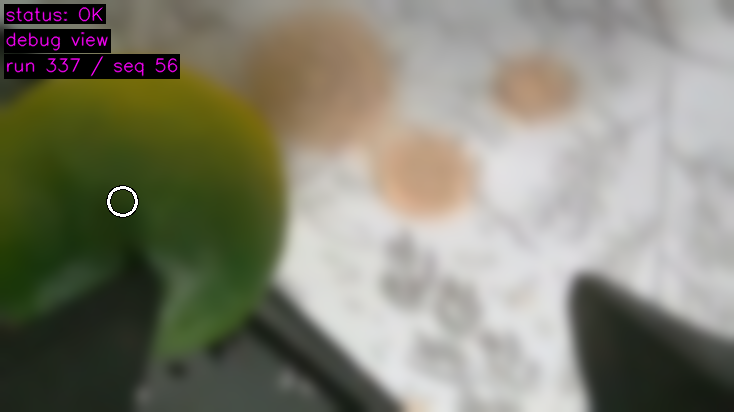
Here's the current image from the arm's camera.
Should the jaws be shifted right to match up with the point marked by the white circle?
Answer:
No
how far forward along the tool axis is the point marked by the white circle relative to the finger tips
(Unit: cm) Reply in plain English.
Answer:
In the pointing direction, the distance still to close between the jaws and the point marked by the white circle is 0.8 cm.
